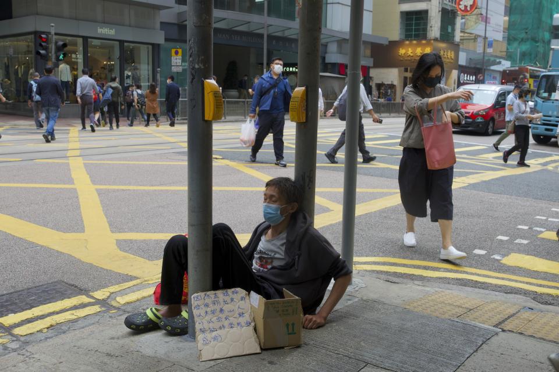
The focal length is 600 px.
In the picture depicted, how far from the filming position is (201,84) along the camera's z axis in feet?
9.91

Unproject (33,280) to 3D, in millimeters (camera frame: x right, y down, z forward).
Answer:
(-1870, 719, 4582)

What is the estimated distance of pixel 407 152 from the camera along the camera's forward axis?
17.9 ft

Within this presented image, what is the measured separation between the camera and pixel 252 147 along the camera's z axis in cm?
1108

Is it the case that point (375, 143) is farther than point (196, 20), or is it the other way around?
point (375, 143)

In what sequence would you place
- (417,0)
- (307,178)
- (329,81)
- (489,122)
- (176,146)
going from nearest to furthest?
(307,178) < (176,146) < (489,122) < (329,81) < (417,0)

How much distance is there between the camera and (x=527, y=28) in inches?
2579

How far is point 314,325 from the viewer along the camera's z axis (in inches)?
134

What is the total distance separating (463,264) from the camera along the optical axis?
533 cm

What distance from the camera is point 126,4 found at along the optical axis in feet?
87.7

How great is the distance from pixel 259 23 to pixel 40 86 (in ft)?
63.4

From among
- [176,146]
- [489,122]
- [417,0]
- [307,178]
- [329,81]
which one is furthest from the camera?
[417,0]

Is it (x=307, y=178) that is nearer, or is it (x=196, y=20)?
(x=196, y=20)

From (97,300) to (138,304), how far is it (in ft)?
1.08

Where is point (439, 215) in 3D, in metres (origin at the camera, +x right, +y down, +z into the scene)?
(1.41, 0.26, 5.31)

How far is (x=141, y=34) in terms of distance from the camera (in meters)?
27.4

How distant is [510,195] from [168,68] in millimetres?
24742

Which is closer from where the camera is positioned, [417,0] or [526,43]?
[417,0]

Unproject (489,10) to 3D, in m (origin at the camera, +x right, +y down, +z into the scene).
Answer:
(21.29, -17.80, 61.12)

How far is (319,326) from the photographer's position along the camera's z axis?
3.43m

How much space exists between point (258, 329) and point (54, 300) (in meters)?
1.79

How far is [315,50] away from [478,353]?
2003 mm

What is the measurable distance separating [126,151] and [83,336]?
9.54 meters
